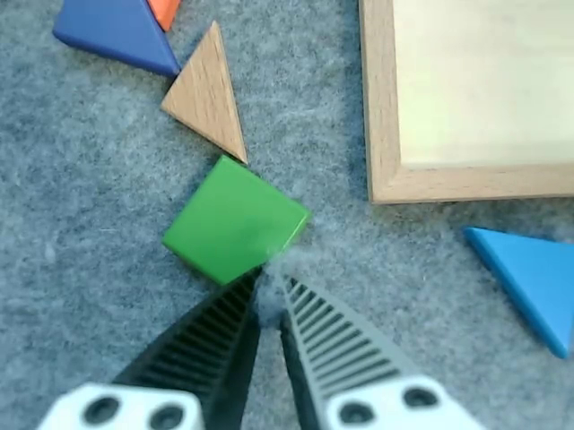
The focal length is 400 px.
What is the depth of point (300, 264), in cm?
13.6
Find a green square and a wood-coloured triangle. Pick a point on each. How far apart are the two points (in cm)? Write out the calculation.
Green square: pixel (236, 220), depth ≈ 12.9 cm
Wood-coloured triangle: pixel (207, 98), depth ≈ 13.4 cm
Offset across the image ≈ 4.2 cm
Depth offset = 13.4 − 12.9 = 0.5 cm
Total distance = √(offset across the image² + depth offset²) = √(4.2² + 0.5²) = 4.2 cm
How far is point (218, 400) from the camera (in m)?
0.079
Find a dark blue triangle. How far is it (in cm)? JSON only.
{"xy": [117, 30], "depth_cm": 13.7}
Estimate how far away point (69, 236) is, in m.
0.142
